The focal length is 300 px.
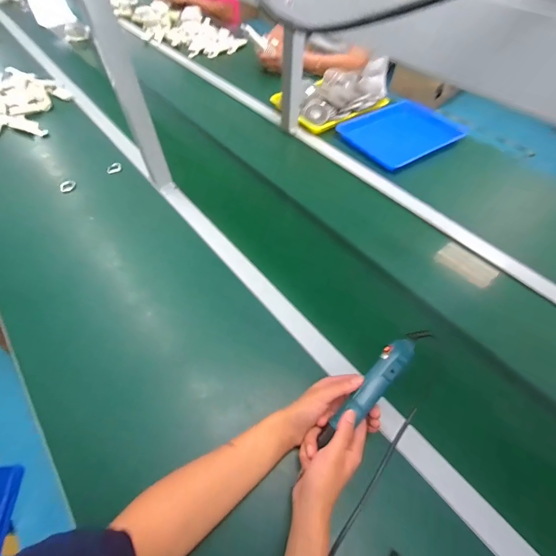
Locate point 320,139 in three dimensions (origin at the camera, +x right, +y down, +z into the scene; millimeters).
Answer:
(134, -436, 932)

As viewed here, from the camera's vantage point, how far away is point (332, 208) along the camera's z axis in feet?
3.27

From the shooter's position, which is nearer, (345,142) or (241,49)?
(345,142)

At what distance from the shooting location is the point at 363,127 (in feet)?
2.98

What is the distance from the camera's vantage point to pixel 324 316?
0.67 meters

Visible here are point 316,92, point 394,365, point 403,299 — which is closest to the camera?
point 394,365

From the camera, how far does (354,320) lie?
2.035ft

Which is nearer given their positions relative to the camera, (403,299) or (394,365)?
(394,365)

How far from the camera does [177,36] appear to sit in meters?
1.29

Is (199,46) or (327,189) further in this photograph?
(199,46)

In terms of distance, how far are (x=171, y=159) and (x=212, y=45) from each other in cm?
69.4

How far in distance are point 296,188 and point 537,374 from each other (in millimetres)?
1106

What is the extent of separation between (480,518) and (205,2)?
7.733 ft

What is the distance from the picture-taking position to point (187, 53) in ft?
4.14

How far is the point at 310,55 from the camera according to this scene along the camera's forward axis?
1077 millimetres

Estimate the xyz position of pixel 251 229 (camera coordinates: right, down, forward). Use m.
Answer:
(-0.072, -0.132, 0.810)

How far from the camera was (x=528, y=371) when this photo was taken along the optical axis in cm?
113.1

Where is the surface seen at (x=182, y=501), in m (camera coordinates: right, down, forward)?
(-0.113, 0.265, 0.351)

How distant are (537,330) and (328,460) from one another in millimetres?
1125

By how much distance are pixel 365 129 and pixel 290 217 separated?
0.43 metres

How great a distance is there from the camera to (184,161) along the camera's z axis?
93.0 centimetres

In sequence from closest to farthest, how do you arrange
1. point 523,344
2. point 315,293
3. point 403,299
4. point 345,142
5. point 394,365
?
1. point 394,365
2. point 403,299
3. point 315,293
4. point 345,142
5. point 523,344

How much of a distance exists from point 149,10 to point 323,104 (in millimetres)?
1167
